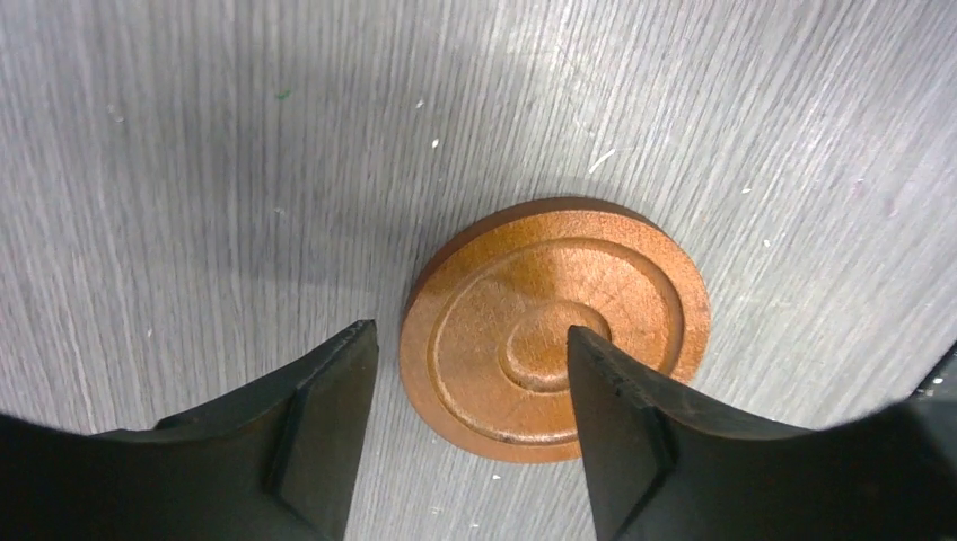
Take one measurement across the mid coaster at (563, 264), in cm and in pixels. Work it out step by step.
True size ~ 10.7 cm
Edge pixels: (418, 412), (671, 241)
Apparent size = sqrt((671 - 418)**2 + (412 - 241)**2) = 305 px
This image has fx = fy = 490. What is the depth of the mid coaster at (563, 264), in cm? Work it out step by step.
Depth = focal length * true size / apparent size = 490 * 10.7 / 305 = 17.2 cm
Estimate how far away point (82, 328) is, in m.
0.160
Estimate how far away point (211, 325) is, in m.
0.164
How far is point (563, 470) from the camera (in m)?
0.219
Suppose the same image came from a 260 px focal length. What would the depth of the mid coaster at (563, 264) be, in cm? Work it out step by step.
Depth = focal length * true size / apparent size = 260 * 10.7 / 305 = 9.1 cm
